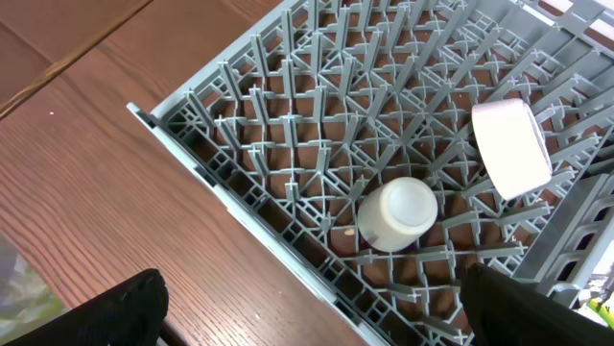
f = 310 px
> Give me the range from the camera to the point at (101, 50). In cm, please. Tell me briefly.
About 47.8cm from the camera.
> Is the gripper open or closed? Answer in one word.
Open
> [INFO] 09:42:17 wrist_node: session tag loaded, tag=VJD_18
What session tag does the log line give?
VJD_18
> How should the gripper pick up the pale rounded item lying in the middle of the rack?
Grip its sides gently
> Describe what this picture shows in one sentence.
A grey dish rack with rows of prongs sits on a brown wooden surface, holding two pale items, with dark gripper fingers at the bottom edge of the view.
